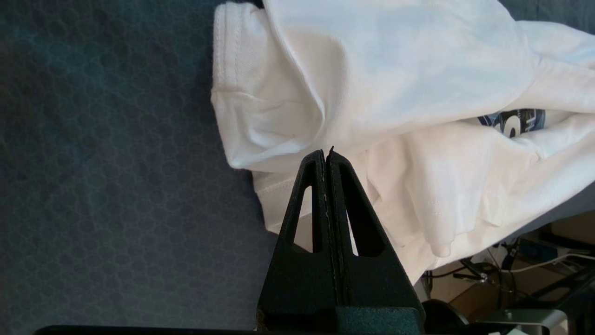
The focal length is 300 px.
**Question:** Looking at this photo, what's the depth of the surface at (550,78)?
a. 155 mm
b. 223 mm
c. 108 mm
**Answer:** b

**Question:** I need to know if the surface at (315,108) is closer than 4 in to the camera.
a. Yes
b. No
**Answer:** b

